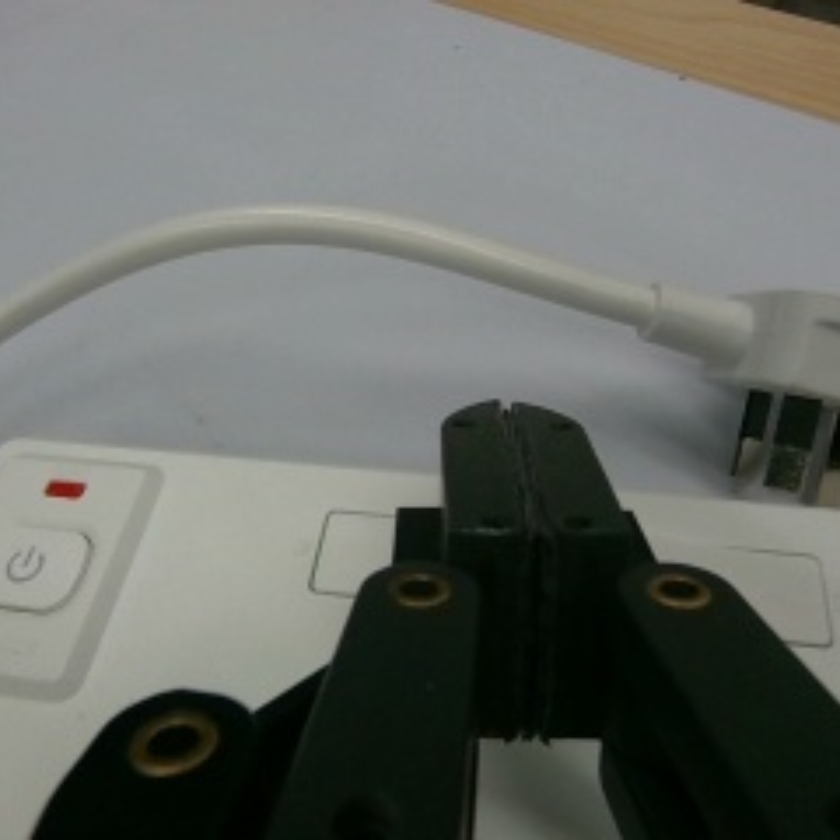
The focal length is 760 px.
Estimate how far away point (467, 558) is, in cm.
7.6
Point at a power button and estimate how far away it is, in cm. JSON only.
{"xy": [26, 568], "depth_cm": 11.5}
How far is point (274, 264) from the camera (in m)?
0.19
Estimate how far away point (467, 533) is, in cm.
7.6
